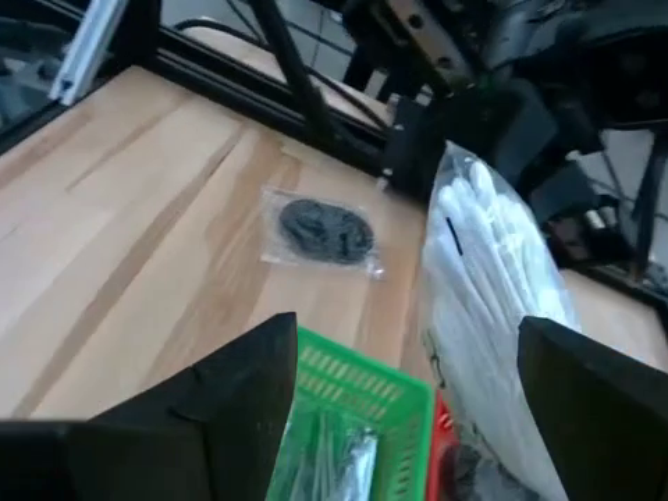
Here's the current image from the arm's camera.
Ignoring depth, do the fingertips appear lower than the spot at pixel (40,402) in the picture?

No.

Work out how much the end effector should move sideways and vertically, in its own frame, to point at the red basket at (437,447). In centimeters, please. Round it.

Right: 4 cm / down: 16 cm.

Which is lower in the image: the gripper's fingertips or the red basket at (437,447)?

The red basket at (437,447).

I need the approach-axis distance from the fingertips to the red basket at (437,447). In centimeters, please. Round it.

Approximately 13 cm.

